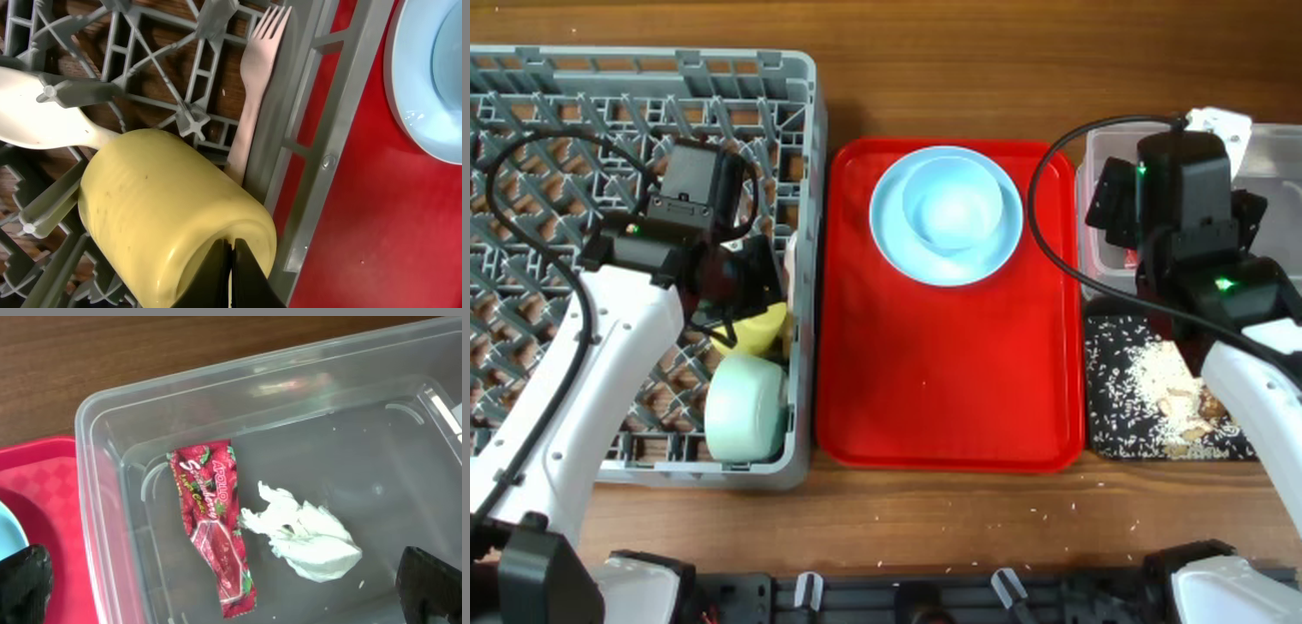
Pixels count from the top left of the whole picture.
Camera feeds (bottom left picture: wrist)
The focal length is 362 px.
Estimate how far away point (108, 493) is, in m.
0.218
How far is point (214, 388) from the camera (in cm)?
24.5
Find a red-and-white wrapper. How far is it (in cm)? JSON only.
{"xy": [218, 522], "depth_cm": 28.1}
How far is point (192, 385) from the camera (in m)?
0.238
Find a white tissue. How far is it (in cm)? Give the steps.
Pixel: (305, 537)
Edge pixels: (279, 557), (322, 505)
Apparent size = √((322 − 279)² + (557 − 505)²) = 67 px
True size ≈ 5.0 cm
Depth = focal length × true size ÷ apparent size = 362 × 5.0 ÷ 67 = 27.0 cm
